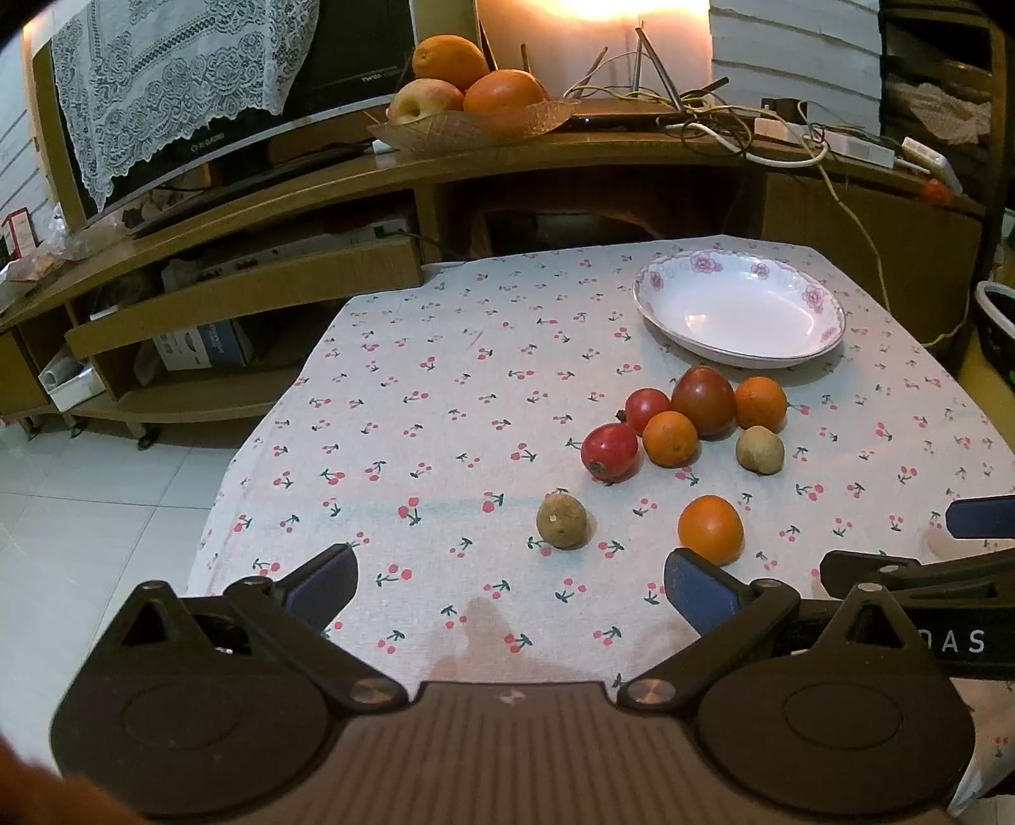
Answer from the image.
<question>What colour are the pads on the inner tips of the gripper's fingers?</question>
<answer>The pads are dark blue.</answer>
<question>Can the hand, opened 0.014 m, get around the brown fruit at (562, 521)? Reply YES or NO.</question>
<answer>NO</answer>
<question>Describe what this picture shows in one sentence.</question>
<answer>A gripper is held over a table with a cherry-patterned cloth, where several small round fruits lie near an empty dish, with a wooden TV stand behind.</answer>
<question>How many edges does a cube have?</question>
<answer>12 edges</answer>
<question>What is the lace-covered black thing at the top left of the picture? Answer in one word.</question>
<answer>Television</answer>
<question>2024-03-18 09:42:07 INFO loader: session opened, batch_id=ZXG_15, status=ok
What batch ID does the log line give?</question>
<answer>ZXG_15</answer>
